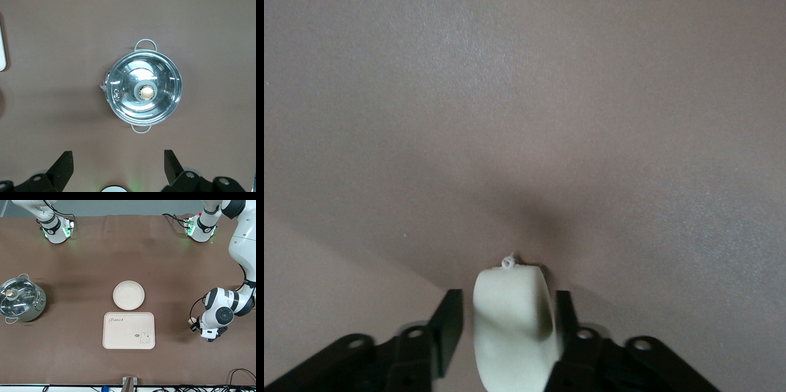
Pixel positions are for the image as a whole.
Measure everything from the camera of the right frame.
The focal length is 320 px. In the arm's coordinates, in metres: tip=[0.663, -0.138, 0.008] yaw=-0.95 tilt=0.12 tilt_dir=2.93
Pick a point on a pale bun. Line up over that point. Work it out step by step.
Pale bun: at (511, 325)
Spot straight below the gripper: (508, 319)
Error right in the picture ≈ 0.005 m
Error up in the picture ≈ 0.007 m
Picture right, in the arm's axes = (cos(yaw), sin(yaw)) = (cos(-0.95), sin(-0.95)) = (0.582, -0.813)
Picture up, in the arm's axes = (-sin(yaw), cos(yaw)) = (0.813, 0.582)
Move = error right × picture right + error up × picture up = 0.005 × (0.582, -0.813) + 0.007 × (0.813, 0.582) = (0.009, 0.000) m
Target = tip + move = (0.663, -0.138) + (0.009, 0.000) = (0.672, -0.138) m
Length of the move = √(0.009² + 0.000²) = 0.009 m
Lined up before moving (within 0.02 m)? 0.009 < 0.02, so yes
